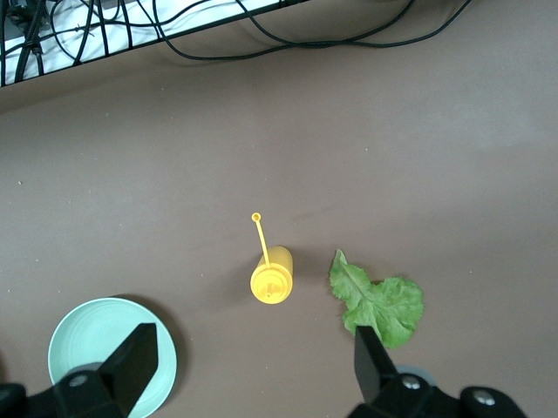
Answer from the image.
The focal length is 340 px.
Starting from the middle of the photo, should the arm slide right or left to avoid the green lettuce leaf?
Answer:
Left.
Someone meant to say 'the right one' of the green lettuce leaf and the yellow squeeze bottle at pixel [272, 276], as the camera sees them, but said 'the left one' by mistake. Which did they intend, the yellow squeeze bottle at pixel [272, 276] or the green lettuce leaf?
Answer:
The green lettuce leaf.
